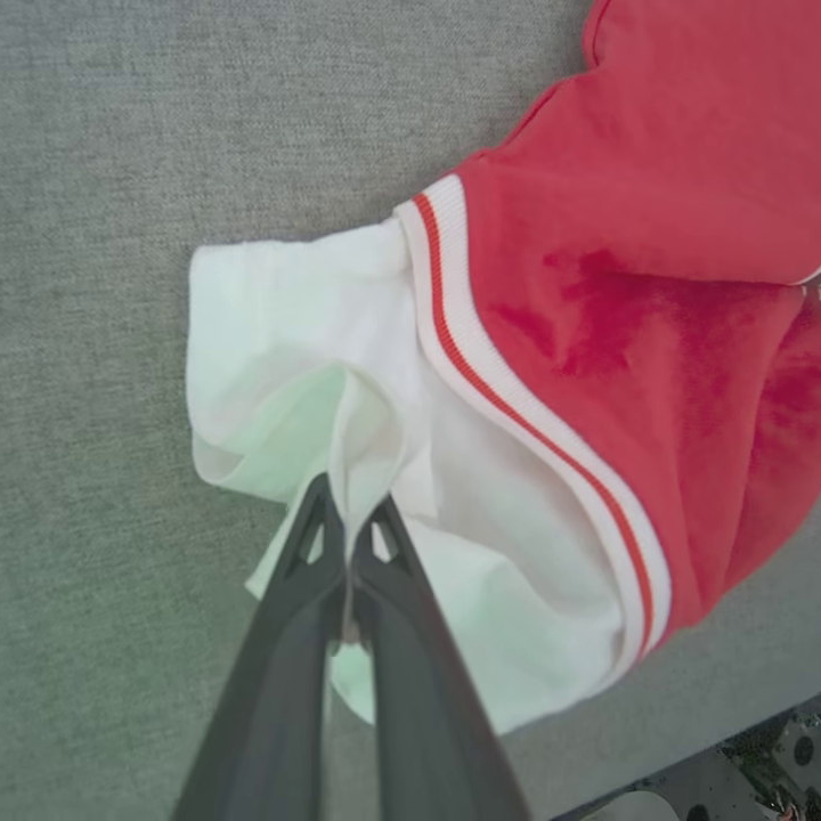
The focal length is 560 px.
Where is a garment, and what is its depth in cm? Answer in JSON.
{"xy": [742, 300], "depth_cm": 16.4}
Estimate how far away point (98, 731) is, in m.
0.131
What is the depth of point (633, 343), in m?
0.152
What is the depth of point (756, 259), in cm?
15.6
